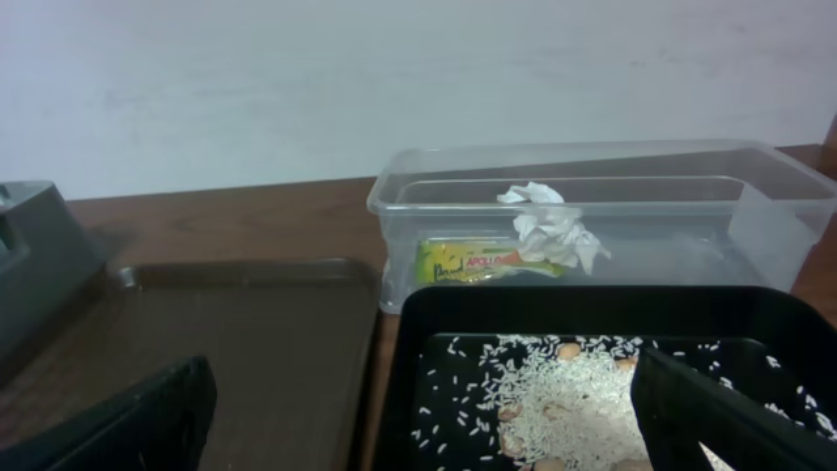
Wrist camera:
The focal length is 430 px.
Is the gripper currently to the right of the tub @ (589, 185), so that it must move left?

no

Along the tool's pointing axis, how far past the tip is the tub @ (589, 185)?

~29.3 cm

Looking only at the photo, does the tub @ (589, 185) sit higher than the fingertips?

yes

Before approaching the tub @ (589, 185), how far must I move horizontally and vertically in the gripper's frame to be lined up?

15.4 cm right, 4.7 cm down

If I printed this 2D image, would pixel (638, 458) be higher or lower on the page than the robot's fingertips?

lower

